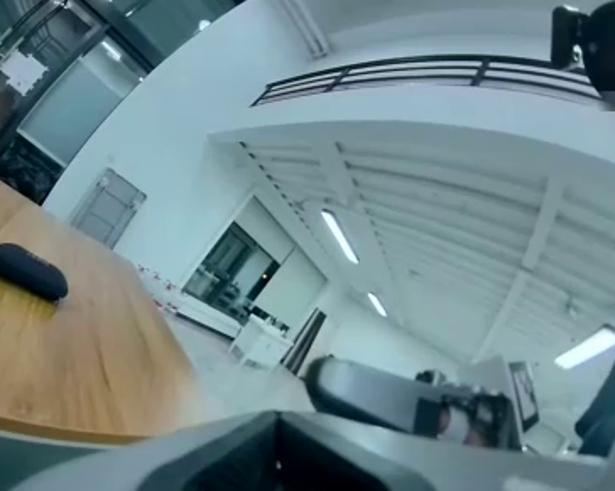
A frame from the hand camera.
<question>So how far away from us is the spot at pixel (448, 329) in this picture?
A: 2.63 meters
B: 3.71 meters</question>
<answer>B</answer>
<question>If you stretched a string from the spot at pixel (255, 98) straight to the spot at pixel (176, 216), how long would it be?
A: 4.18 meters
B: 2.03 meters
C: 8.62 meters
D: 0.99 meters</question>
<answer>B</answer>
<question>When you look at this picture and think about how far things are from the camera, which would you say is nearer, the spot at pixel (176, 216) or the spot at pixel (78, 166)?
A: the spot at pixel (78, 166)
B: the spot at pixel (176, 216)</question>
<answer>A</answer>
